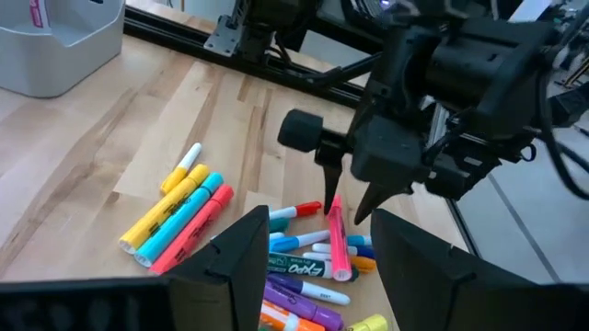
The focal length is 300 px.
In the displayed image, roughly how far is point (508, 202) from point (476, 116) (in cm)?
249.3

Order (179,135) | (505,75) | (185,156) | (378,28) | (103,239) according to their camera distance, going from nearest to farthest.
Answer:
(505,75) → (103,239) → (185,156) → (179,135) → (378,28)

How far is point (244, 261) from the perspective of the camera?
0.07 metres

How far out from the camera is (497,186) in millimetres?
2329

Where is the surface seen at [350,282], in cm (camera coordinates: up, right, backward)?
(-12.0, 5.6, -31.1)

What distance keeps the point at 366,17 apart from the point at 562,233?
240.9 cm

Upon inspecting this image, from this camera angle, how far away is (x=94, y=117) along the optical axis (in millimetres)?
351

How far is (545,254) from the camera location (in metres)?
1.91

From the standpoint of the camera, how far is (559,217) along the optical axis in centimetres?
230.9

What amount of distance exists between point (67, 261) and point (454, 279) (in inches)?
11.11

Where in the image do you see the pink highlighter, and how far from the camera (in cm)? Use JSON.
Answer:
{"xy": [339, 241], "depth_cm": 31.0}

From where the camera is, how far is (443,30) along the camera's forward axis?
0.23 metres

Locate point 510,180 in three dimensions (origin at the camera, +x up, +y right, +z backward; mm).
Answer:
(-104, 1784, -2470)

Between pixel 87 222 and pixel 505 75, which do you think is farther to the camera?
pixel 87 222

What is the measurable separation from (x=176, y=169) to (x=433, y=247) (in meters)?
0.30

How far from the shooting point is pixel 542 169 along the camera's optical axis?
285.1 cm

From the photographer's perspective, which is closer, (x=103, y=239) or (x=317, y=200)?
(x=103, y=239)

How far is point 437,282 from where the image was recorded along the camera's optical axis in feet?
0.22
